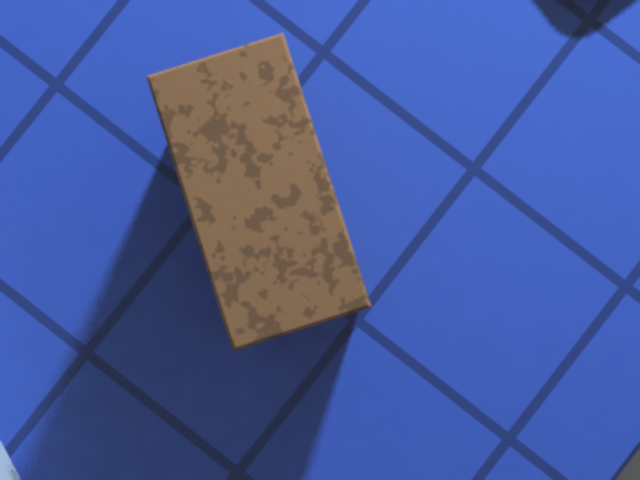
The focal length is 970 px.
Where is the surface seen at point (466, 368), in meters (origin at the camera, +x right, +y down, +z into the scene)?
(0.043, 0.038, 0.286)

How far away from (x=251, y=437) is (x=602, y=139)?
13.6 centimetres

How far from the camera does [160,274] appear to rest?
28.7 centimetres

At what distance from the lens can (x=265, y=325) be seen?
0.754 ft

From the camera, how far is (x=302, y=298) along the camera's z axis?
0.230 metres

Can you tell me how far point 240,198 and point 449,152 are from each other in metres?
0.083

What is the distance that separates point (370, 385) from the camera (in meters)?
0.286

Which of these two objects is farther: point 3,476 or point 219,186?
point 3,476

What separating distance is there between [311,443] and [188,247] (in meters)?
0.068

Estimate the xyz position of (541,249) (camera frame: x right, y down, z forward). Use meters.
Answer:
(0.065, 0.003, 0.288)

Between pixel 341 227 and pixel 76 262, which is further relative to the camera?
pixel 76 262

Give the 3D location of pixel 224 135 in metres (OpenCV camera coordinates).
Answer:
(-0.023, -0.025, 0.232)

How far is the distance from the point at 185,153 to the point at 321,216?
0.036m

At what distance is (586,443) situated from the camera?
0.936 ft

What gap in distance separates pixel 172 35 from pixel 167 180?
0.142 ft

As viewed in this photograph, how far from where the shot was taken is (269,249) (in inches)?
9.08

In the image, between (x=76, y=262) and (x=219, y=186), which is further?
(x=76, y=262)

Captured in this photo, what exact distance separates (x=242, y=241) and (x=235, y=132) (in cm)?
2.6

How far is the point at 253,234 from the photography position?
231 mm

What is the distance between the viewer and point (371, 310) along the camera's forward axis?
0.287 m

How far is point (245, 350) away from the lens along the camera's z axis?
0.286 m
